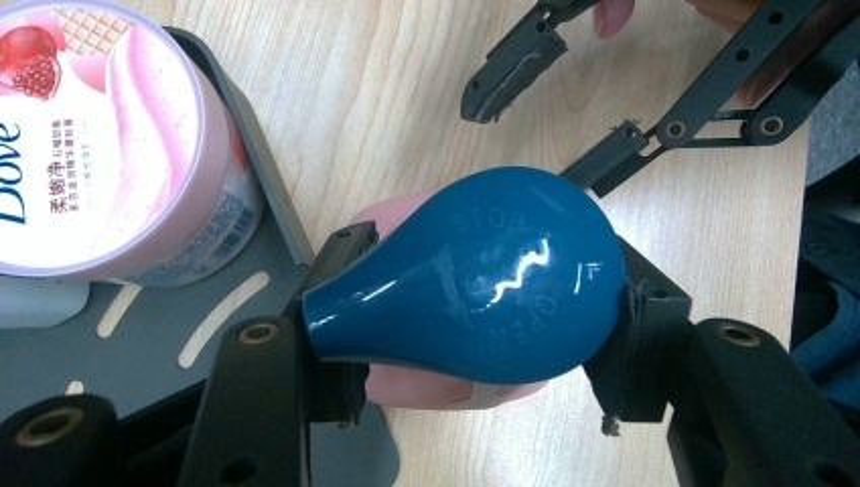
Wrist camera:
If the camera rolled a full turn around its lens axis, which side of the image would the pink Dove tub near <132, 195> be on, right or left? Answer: left
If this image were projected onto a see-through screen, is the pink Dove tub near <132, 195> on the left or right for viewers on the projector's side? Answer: left
